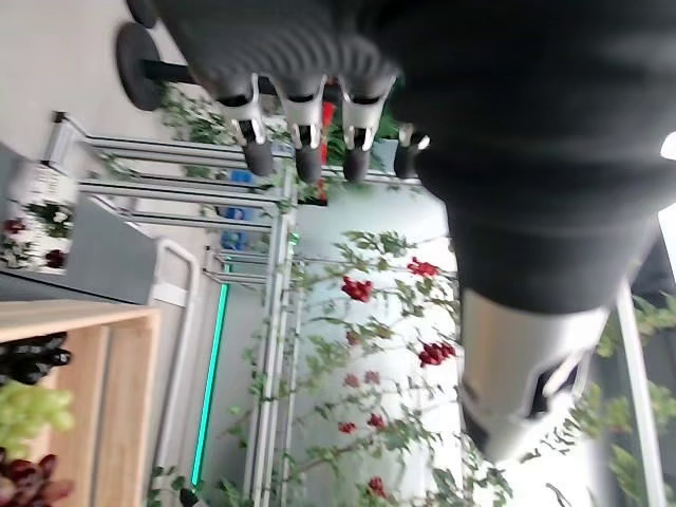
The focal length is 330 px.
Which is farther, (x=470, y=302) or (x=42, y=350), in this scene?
(x=42, y=350)

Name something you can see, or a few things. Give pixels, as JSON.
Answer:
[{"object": "flowering vines", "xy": [391, 350]}]

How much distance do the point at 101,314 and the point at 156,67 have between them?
1.25 meters

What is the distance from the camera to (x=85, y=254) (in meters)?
0.47

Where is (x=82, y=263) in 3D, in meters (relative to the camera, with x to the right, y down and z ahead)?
(-0.370, -0.014, 0.467)

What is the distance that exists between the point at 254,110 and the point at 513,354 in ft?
0.41

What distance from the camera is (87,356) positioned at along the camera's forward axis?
400 millimetres

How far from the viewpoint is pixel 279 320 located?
823 mm

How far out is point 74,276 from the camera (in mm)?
451

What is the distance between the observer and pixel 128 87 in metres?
1.11

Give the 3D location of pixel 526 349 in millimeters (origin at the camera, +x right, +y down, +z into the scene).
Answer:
(39, 16, 71)

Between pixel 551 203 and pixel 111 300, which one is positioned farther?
pixel 111 300

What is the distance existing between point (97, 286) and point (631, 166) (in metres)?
0.61

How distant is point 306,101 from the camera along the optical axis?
139 millimetres

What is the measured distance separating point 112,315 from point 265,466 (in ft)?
1.89

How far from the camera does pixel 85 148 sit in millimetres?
912

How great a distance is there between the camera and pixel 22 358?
13.09 inches
